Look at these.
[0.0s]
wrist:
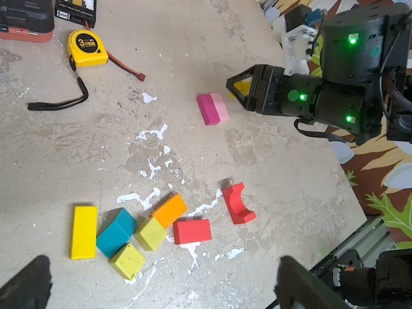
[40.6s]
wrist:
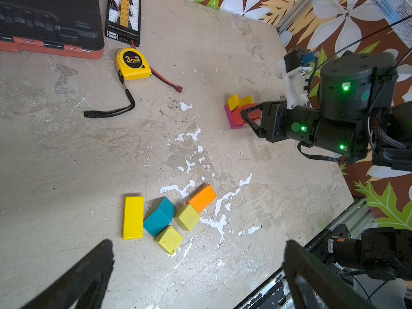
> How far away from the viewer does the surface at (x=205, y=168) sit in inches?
14 in
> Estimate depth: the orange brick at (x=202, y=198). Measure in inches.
13 in
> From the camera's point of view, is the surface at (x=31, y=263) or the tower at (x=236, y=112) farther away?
the tower at (x=236, y=112)
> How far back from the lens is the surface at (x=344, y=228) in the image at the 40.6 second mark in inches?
21 in
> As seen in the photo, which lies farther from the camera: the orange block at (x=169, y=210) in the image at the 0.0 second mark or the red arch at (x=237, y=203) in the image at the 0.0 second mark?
the red arch
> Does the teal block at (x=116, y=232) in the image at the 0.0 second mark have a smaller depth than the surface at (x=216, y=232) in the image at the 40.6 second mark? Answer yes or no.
yes
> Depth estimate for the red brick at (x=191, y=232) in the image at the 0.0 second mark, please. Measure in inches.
14 in
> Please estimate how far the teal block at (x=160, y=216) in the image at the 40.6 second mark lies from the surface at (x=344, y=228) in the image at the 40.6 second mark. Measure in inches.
22 in
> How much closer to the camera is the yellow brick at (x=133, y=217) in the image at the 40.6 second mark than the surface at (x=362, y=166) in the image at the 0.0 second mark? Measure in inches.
19 in
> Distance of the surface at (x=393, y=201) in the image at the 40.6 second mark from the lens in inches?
23 in
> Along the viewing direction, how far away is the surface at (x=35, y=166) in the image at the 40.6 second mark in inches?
9 in
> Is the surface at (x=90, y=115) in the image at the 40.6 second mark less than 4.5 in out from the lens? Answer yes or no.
no
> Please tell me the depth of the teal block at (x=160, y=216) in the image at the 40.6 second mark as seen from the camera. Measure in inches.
11 in
